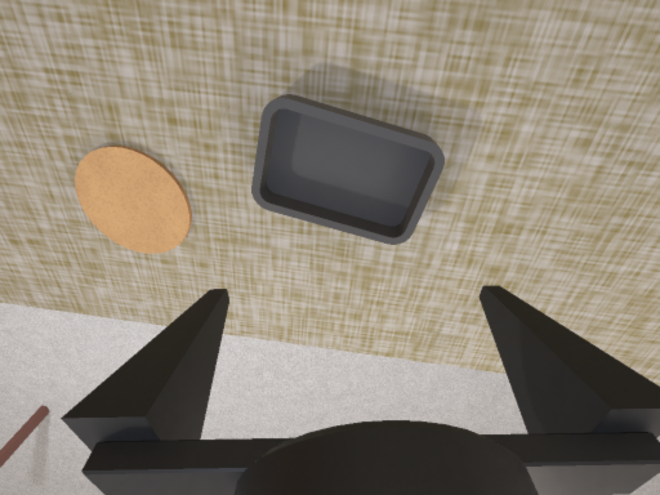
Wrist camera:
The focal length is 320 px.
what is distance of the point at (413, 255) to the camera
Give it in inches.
9.6 inches
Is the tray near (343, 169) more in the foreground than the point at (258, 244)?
yes
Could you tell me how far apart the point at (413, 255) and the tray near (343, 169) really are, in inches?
3.4 inches
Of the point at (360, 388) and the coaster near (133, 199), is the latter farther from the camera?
no
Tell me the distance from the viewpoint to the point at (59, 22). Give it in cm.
18.6 centimeters
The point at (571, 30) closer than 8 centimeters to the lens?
no
